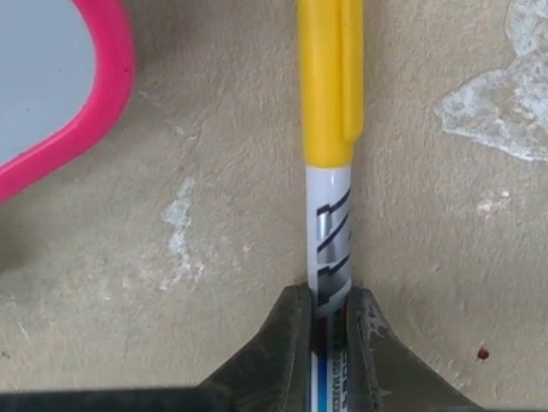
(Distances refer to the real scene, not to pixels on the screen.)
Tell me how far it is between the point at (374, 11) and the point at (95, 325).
4 in
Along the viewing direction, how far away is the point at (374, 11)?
5 in
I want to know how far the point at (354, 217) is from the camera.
6 in
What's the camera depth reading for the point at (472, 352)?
6 in
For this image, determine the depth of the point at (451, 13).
5 in
